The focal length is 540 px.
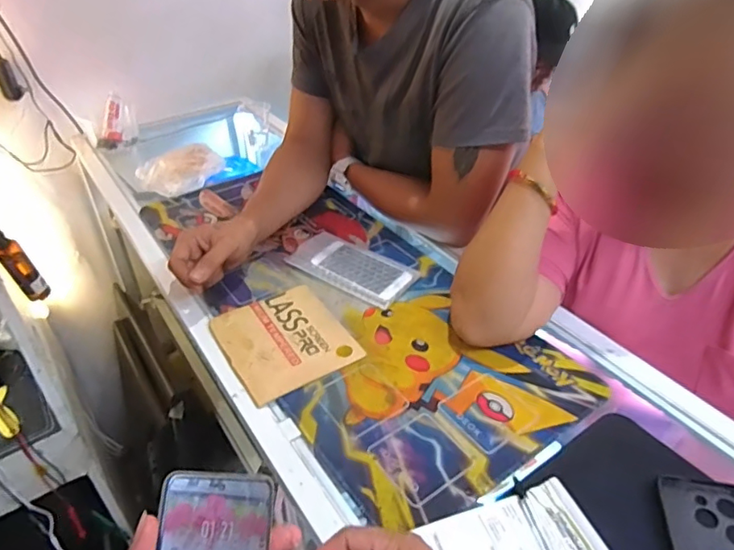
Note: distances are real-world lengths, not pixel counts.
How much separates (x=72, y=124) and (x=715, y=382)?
1.18 m

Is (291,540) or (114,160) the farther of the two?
(114,160)

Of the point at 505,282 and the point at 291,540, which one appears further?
the point at 505,282

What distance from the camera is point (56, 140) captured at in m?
1.08

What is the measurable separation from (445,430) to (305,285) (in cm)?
27.8

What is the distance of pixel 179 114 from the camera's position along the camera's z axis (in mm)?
1197

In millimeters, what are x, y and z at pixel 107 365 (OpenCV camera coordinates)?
(-683, 237, 1406)

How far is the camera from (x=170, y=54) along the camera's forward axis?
114.5cm

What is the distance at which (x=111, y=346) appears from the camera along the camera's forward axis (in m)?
1.38

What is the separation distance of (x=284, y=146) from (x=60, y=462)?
0.65m

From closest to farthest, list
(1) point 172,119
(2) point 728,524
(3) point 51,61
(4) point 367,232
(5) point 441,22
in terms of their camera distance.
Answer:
1. (2) point 728,524
2. (5) point 441,22
3. (4) point 367,232
4. (3) point 51,61
5. (1) point 172,119

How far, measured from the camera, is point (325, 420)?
55.3 centimetres

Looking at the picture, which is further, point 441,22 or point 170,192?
point 170,192

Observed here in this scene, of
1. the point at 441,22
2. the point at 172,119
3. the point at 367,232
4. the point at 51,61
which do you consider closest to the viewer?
the point at 441,22

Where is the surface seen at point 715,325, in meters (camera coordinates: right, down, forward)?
(0.374, 0.054, 0.589)

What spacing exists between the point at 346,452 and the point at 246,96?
0.99 metres

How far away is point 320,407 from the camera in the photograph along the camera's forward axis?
566mm

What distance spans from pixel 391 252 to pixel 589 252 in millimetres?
260

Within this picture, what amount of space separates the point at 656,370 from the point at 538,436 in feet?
0.59

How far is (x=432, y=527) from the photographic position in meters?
0.46

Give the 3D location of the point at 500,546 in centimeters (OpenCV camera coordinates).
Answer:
(11.0, 22.3, 44.8)

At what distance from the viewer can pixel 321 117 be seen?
2.929ft

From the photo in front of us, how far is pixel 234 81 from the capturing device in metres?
1.24
